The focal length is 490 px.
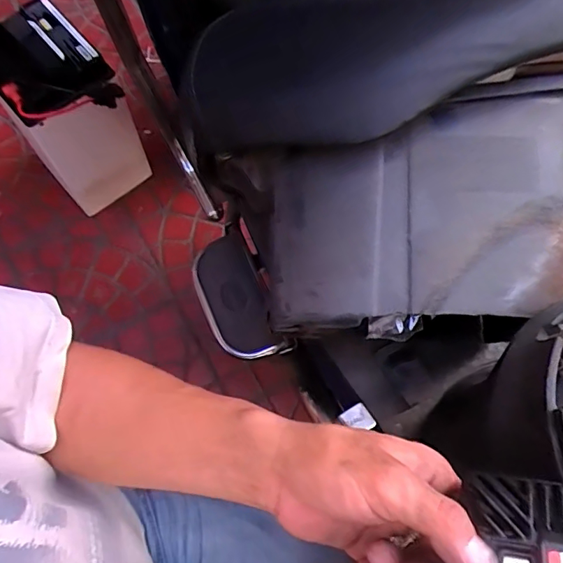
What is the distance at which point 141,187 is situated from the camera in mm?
1035

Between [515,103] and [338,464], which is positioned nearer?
[338,464]

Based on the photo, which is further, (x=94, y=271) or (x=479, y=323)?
(x=94, y=271)

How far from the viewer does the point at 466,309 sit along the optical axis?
39.9 centimetres

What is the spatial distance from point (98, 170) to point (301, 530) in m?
0.823

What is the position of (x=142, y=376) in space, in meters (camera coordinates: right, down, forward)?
(-0.105, 0.072, 0.366)

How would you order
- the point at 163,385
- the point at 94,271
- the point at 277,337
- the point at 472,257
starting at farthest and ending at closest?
the point at 94,271
the point at 277,337
the point at 472,257
the point at 163,385

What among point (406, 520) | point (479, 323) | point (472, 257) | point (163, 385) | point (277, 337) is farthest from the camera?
point (277, 337)

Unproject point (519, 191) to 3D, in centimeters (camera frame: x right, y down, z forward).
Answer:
(19.9, -7.5, 41.0)

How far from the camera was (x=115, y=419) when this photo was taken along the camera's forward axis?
1.150 feet

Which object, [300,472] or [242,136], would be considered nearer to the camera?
[300,472]

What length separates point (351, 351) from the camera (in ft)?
1.784

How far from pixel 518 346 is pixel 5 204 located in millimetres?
1032

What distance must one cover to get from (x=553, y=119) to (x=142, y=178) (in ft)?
2.632

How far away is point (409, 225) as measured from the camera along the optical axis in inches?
15.71

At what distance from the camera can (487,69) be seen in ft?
1.247

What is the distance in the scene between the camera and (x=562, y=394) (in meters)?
0.463

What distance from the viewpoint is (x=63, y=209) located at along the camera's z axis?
99.4cm

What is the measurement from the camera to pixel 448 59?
1.225 ft

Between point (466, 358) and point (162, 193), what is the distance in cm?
72.9

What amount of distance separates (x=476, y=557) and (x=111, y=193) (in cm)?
94.0

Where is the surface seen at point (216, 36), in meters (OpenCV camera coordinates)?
(-0.060, -0.228, 0.461)

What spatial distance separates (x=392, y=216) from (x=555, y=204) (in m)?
0.143
